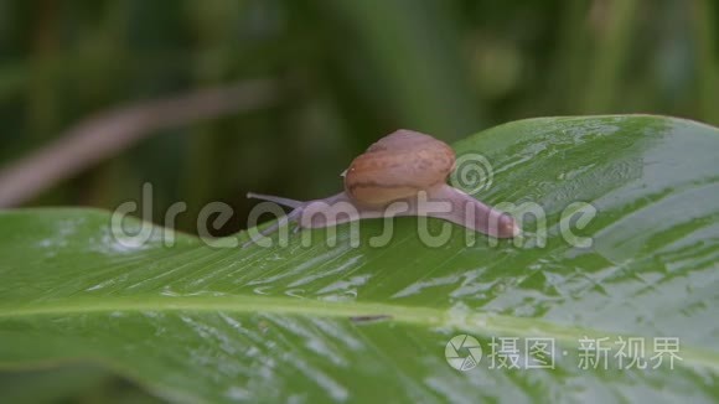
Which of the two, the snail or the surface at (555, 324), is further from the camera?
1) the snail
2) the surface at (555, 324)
1
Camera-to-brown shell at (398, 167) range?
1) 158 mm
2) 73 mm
1
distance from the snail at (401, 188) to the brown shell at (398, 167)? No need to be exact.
3 mm
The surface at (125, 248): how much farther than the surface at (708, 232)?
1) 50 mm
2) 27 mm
2
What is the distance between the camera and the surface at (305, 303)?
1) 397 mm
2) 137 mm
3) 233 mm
2
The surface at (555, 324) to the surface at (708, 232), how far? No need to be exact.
21 mm
